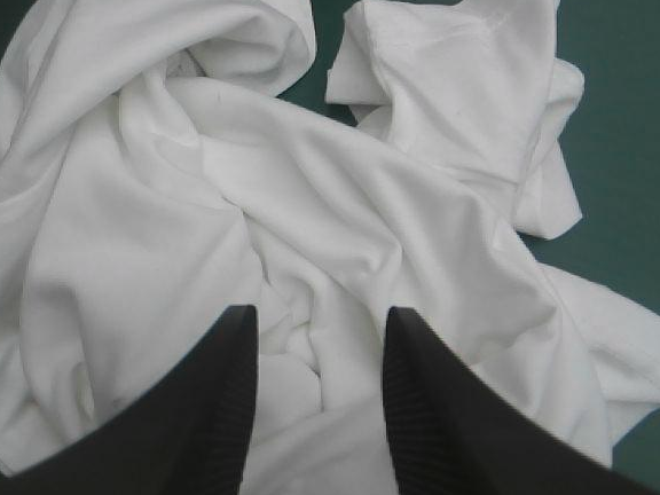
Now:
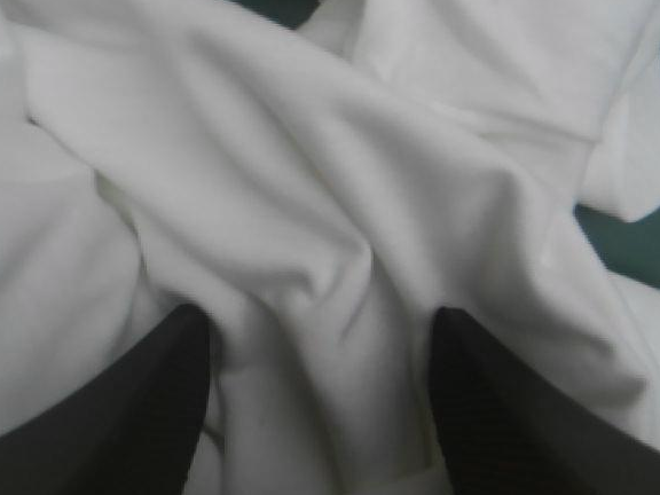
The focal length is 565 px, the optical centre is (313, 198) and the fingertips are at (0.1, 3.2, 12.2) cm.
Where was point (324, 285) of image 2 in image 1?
[376, 267]
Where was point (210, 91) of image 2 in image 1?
[311, 161]
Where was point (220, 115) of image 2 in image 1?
[316, 174]
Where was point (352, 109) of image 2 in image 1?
[390, 166]
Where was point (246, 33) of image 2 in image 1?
[333, 129]
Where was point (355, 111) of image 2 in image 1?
[392, 167]
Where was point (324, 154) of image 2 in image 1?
[376, 191]
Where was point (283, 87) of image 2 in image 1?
[353, 156]
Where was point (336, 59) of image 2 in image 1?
[380, 142]
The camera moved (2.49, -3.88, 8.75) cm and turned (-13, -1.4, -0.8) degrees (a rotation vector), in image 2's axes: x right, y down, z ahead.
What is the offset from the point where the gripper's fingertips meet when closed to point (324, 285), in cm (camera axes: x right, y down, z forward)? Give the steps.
Same point in image 1: (376, 267)
Lens distortion: small
Without the rotation = (376, 267) rotated by (13, 1.4, 0.8) degrees = (390, 139)
Shift in y = 139 - 285 = -146 px
Pixels from centre = 139 - 198 = -59 px
Depth = (focal length * move down - pixels from centre * move ahead) / shift = (565 * (-3.88) - (-59) * 8.75) / (-146) = (-2192.2 - (-516.25)) / (-146) = -1675.95 / (-146) = 11.5 cm
Right of the camera = (x - centre x) * depth / focal length = (324 - 313) * 11.5 / 565 = 0.2 cm
Down from the camera = (y - centre y) * depth / focal length = (285 - 198) * 11.5 / 565 = 1.8 cm
From the fingertips = (right, down, depth) - fingertips = (0.2, 1.8, 11.5) - (0.1, 3.2, 12.2) = (0.1, -1.4, -0.7) cm
Between the fingers? maybe
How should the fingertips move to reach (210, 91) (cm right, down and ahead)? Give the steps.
Same point in image 1: (311, 161)
Lens distortion: small
Without the rotation = (311, 161) rotated by (13, 1.4, 0.8) degrees = (327, 28)
Shift in x = 327 - 210 = 117 px
Pixels from centre = 327 - 313 = 14 px
Depth = (focal length * move right - pixels from centre * move ahead) / shift = (565 * 2.49 - 14 * 8.75) / 117 = (1406.85 - 122.5) / 117 = 1284.35 / 117 = 11.0 cm
Right of the camera = (x - centre x) * depth / focal length = (210 - 313) * 11.0 / 565 = -2.0 cm
Down from the camera = (y - centre y) * depth / focal length = (91 - 198) * 11.0 / 565 = -2.1 cm
From the fingertips = (right, down, depth) - fingertips = (-2.0, -2.1, 11.0) - (0.1, 3.2, 12.2) = (-2.1, -5.3, -1.2) cm
Between the fingers? no
